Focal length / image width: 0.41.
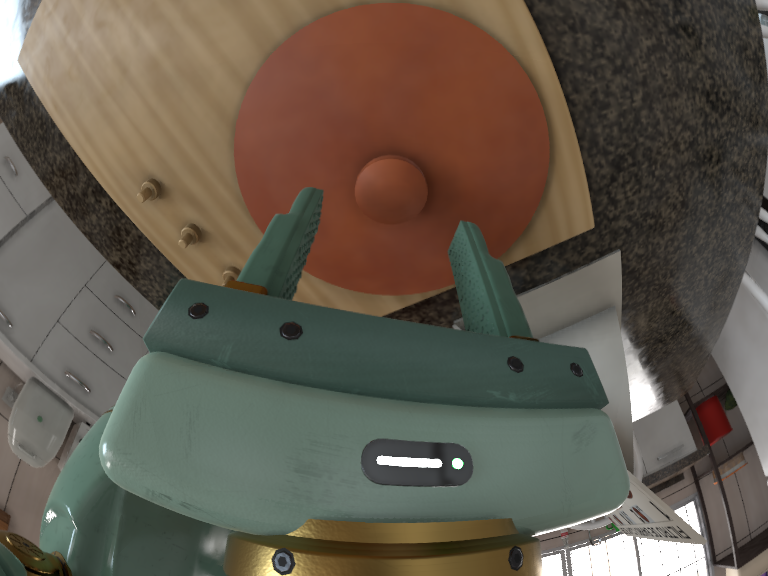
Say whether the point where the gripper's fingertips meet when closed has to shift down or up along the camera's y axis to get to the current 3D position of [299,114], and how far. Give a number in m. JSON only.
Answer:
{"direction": "up", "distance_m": 0.069}

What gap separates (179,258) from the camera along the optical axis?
0.255 m

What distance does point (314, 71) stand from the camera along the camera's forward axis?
143 mm

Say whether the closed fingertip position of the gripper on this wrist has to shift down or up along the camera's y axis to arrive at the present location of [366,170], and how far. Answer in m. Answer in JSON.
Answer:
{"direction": "up", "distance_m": 0.029}

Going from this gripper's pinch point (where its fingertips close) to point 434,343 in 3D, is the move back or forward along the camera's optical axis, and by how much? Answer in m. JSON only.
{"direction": "back", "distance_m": 0.083}

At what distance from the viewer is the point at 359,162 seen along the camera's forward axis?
17.6 cm

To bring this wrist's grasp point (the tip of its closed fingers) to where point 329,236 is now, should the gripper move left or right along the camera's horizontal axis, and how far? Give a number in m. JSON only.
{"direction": "left", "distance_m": 0.041}

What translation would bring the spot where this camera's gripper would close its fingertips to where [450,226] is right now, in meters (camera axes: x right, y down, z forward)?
(0.043, -0.009, 0.058)

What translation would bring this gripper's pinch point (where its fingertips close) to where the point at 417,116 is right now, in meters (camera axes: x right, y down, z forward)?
(0.016, -0.065, 0.009)

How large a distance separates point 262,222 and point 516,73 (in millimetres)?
199

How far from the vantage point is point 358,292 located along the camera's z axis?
278 mm

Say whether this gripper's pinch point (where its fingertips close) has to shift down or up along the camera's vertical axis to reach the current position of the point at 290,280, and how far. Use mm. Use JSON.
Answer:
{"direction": "down", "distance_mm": 30}

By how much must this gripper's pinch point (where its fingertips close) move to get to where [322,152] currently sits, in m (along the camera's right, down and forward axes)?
(-0.040, -0.049, 0.025)

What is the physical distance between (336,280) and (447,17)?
8.06 inches

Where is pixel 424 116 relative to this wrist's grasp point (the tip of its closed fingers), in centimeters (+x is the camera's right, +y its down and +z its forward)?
(2.0, -6.5, 0.9)

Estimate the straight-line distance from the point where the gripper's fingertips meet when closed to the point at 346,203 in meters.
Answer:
0.058

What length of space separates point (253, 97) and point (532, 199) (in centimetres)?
19.7

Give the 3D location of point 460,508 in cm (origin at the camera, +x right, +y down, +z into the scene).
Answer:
(1.2, 3.5, 4.0)

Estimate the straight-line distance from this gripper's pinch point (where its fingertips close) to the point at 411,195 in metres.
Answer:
0.023

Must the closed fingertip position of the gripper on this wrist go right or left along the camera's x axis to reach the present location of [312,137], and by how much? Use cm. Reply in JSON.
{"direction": "left", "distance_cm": 4.5}
